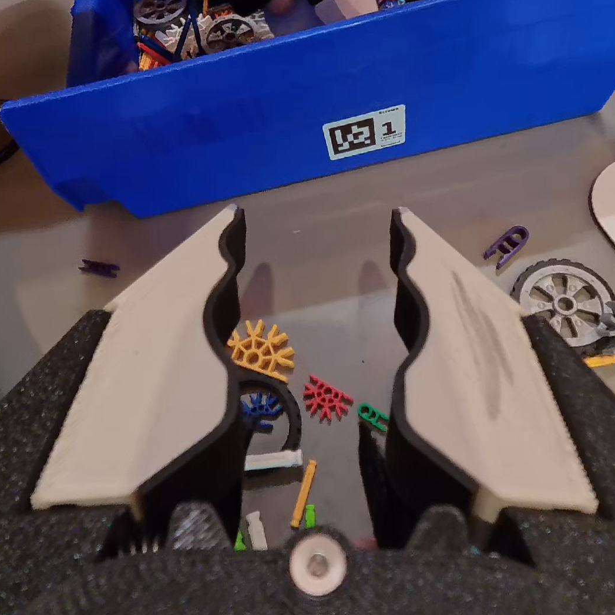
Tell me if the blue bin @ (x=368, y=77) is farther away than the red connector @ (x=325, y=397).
no
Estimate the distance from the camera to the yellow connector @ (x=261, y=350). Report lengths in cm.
23cm
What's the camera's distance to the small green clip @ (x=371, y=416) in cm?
21cm
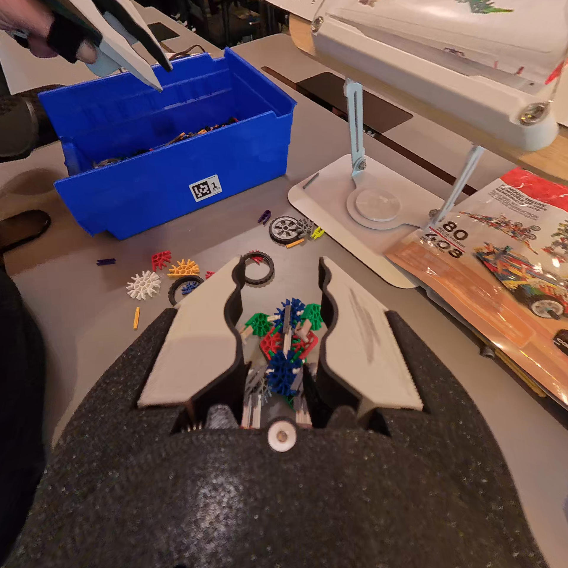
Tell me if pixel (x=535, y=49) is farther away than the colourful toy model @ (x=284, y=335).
no
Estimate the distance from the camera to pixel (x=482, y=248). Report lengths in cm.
30cm
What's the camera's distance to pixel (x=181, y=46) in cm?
101cm
